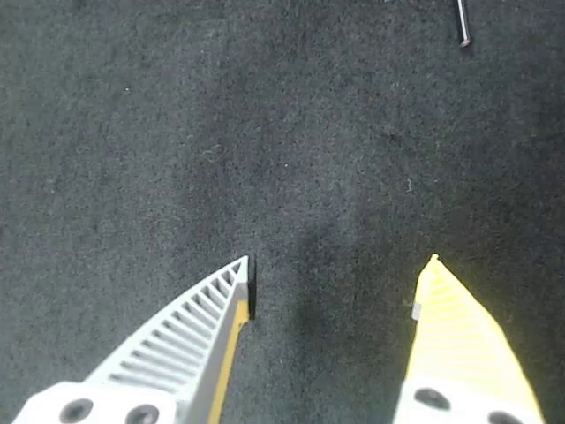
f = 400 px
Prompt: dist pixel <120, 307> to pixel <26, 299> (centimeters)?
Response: 4.1 centimeters

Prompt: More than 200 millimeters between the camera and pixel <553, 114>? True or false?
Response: false

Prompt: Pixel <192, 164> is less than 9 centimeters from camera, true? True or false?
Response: false

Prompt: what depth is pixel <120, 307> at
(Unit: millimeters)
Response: 160 millimeters

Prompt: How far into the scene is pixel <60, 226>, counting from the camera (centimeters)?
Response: 16.7 centimeters

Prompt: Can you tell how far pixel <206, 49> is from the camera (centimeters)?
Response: 16.6 centimeters

